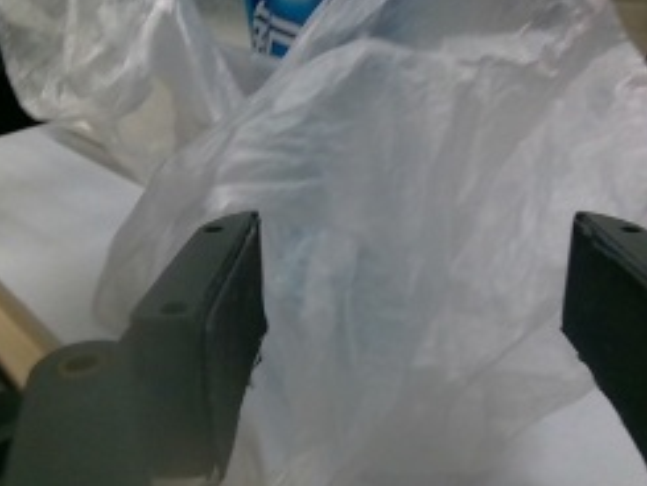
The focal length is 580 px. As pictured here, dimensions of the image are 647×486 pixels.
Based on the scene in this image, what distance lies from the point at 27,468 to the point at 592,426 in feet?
0.826

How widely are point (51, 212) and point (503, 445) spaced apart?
38.2cm

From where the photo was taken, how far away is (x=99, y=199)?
0.479 meters

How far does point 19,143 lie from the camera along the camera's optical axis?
1.959ft

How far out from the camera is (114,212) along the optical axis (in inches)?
17.97

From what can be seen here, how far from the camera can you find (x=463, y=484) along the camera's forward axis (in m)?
0.236

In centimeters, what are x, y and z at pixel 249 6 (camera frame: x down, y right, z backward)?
(-13.2, -4.1, -31.7)

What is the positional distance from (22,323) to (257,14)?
23.4 cm

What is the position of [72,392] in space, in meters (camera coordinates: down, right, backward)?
(0.016, -0.027, -0.064)

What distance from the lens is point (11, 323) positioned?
1.208ft

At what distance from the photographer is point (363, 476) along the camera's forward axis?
9.50 inches

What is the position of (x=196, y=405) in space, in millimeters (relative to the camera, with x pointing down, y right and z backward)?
(20, -15, -73)

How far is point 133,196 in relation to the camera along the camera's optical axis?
476 mm

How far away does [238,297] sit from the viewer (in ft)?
0.289

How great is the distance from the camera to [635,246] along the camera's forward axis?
86mm
